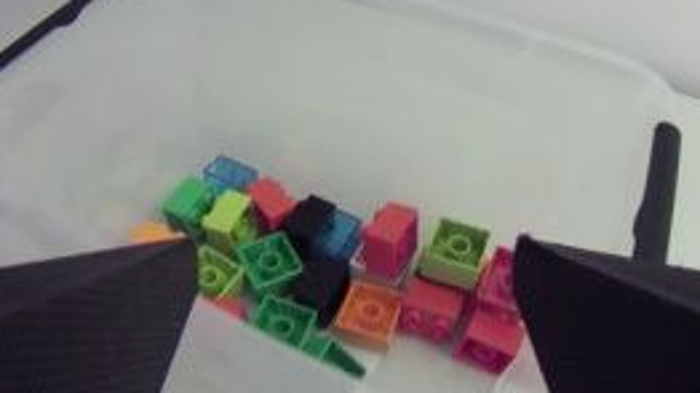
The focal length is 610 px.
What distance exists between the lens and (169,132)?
367 mm

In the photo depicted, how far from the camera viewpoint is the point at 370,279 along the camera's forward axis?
35.9 centimetres

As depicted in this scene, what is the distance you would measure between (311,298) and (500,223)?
114 mm

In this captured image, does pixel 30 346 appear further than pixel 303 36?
No

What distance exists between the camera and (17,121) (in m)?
0.258

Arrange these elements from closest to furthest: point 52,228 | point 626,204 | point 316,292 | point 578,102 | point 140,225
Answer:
point 52,228 → point 626,204 → point 578,102 → point 316,292 → point 140,225

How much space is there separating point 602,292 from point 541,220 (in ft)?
0.826

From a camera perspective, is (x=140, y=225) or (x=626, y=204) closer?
(x=626, y=204)

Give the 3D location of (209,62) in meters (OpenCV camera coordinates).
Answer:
(-0.086, -0.080, 0.357)

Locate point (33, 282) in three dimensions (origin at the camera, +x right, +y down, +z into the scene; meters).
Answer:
(-0.038, 0.011, 0.066)

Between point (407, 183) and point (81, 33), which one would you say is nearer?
point (81, 33)

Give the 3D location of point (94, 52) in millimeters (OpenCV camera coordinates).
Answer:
(-132, -70, 287)

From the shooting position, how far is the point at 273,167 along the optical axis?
394 millimetres

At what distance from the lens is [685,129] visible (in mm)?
469

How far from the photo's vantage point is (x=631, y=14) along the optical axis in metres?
0.485

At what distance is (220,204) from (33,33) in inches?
6.39

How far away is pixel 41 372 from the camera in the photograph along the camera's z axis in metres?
0.060

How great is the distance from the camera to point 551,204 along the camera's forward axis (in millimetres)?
309

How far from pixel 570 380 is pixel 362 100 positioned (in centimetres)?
25.1

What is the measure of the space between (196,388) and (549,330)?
0.282 m

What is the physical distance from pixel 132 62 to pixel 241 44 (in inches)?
2.53

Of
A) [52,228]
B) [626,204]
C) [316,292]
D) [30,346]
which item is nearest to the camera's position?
[30,346]

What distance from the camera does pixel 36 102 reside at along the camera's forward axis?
26.4 cm
